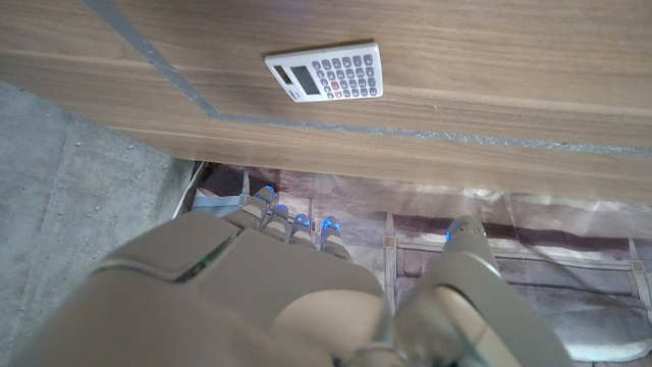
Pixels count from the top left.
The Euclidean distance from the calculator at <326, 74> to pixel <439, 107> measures one hundred sixteen millimetres.
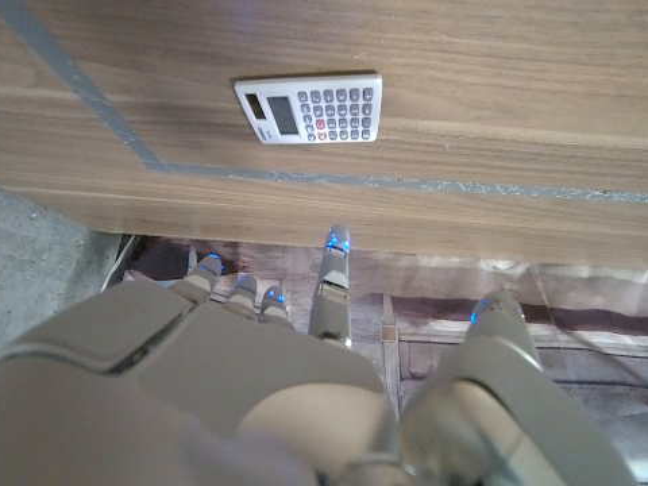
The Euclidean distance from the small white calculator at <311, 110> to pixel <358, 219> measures two hundred fifteen millimetres.
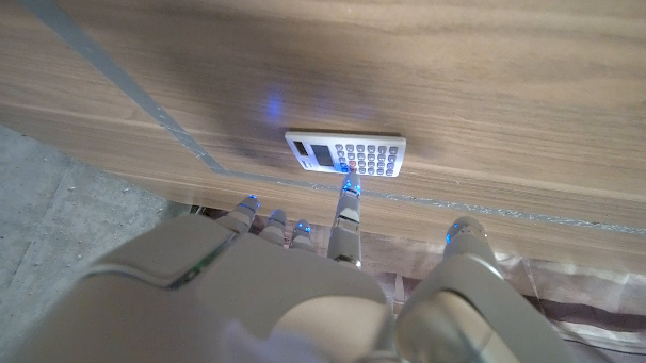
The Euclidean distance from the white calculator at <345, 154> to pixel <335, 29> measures ninety millimetres.
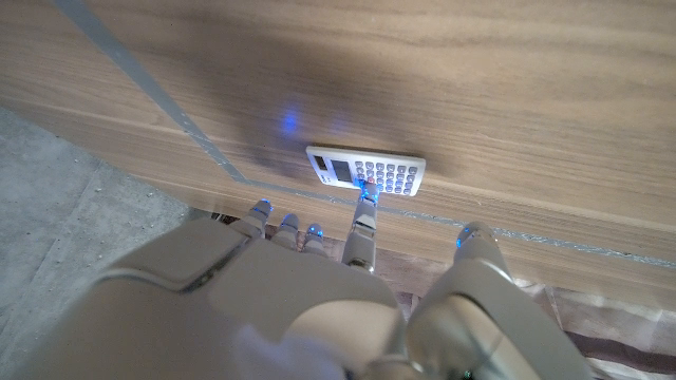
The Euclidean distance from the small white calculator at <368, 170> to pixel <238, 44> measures one hundred six millimetres.
